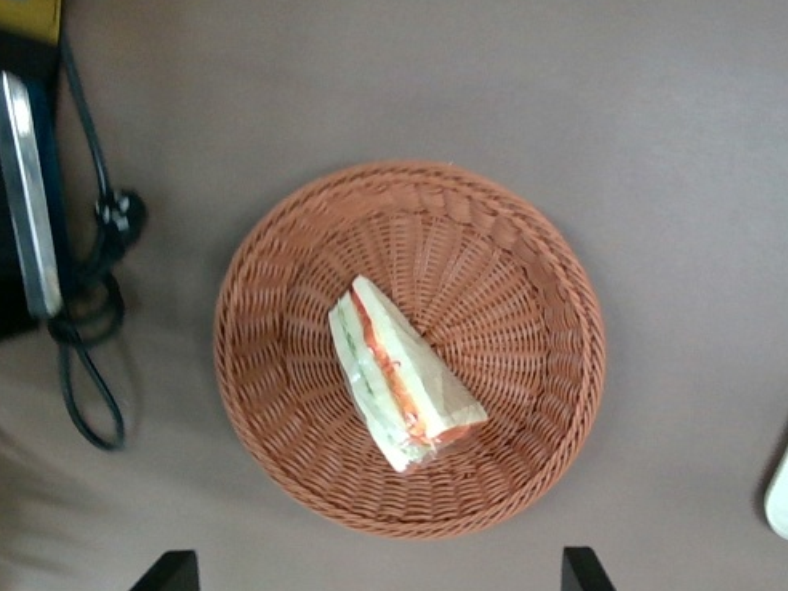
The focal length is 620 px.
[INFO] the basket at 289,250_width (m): 0.292
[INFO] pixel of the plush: not in the image
